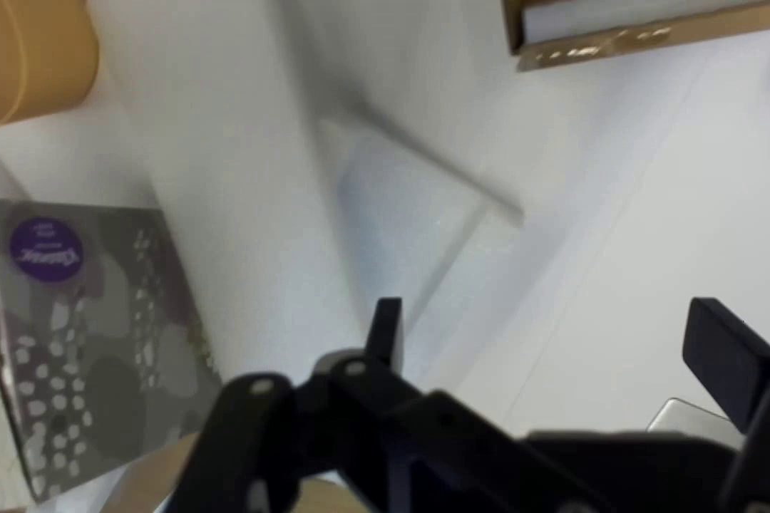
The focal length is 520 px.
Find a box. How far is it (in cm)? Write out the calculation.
Location: (102, 382)
Opposite edges: (102, 207), (102, 474)
Span in the image = 474 - 207 = 267 px
Physical span ≈ 13.6 cm
Depth = focal length * physical span / span in the image = 520 * 13.6 / 267 = 26.5 cm
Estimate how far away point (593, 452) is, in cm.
9.2
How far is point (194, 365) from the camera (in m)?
0.313
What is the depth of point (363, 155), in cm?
27.6
